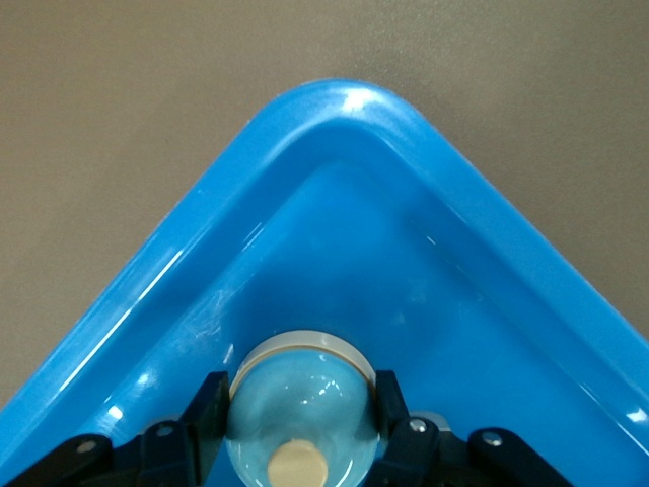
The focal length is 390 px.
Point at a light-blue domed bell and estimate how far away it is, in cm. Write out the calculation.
Location: (302, 406)
Edges: (229, 408), (375, 408)
Size in pixels = 375 − 229 = 146 px
True size ≈ 4.9 cm
Distance from the camera = focal length × true size / size in pixels = 390 × 4.9 / 146 = 13.1 cm
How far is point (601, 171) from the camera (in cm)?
14.6
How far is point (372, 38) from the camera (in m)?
0.144
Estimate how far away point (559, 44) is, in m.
0.140
